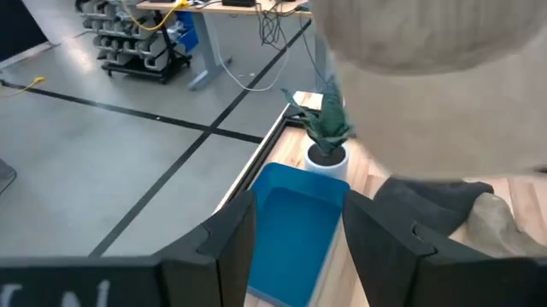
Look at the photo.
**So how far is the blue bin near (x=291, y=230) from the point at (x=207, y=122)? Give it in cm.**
209.6

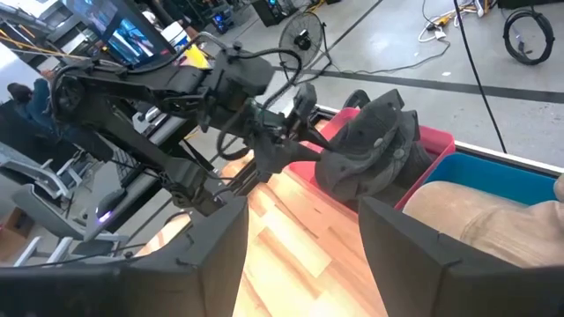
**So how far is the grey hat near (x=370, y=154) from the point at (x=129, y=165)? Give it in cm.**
95.8

